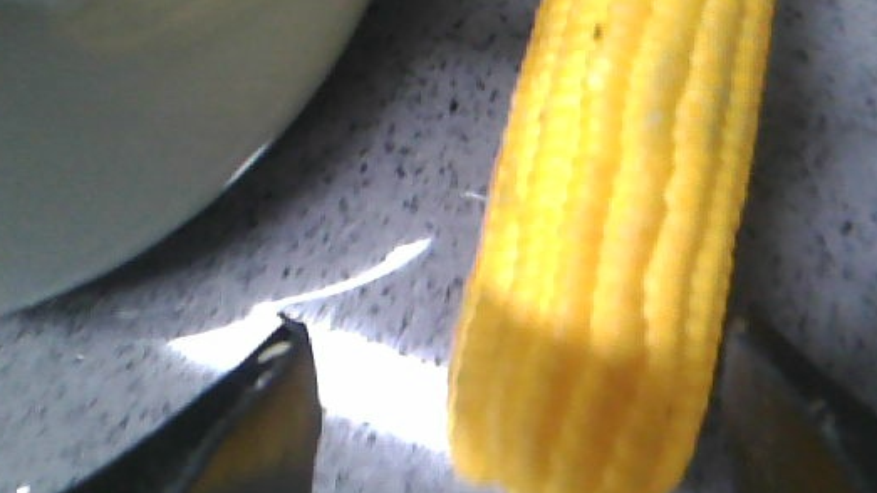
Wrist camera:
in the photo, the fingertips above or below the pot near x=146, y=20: below
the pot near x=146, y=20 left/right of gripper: left
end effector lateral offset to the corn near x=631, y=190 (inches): right: 0.8
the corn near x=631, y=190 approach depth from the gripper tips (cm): 3.4
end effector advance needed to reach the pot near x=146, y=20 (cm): 6.2
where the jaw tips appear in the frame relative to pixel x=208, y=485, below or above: above
